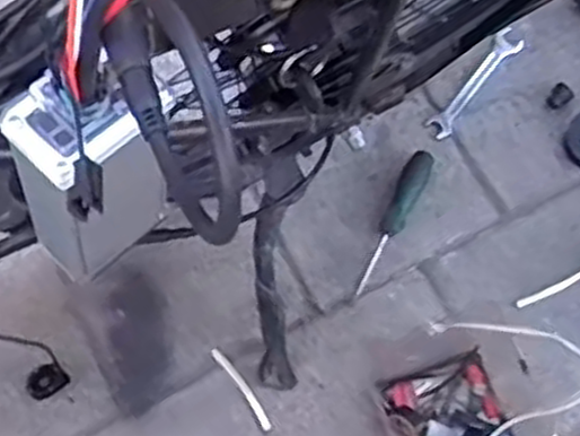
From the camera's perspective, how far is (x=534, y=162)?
106.6cm

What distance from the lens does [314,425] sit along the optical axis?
3.198 feet

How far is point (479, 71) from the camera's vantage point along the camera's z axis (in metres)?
1.10

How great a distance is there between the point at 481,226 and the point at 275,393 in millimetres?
310

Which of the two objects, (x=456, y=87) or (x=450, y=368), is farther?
(x=456, y=87)

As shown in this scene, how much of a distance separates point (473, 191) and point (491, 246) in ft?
0.23

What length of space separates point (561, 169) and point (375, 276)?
260 millimetres

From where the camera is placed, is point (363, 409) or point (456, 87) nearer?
point (363, 409)

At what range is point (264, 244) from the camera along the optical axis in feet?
2.88

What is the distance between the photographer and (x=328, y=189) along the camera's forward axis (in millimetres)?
1068

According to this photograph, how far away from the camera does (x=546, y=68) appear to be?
3.531 feet

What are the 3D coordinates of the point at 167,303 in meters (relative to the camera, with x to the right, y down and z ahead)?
(-0.145, 0.101, 1.046)

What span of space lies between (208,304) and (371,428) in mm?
241

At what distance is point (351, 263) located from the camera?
1042 millimetres

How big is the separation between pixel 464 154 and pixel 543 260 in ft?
0.52

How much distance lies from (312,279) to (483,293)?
0.656 feet

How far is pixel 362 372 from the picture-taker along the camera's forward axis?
98.0cm

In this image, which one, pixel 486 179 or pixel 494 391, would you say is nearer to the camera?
pixel 494 391

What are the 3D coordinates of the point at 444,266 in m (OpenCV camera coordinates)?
(0.180, 0.056, 1.030)

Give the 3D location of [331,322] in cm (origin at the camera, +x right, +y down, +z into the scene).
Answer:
(4.7, 12.0, 101.0)
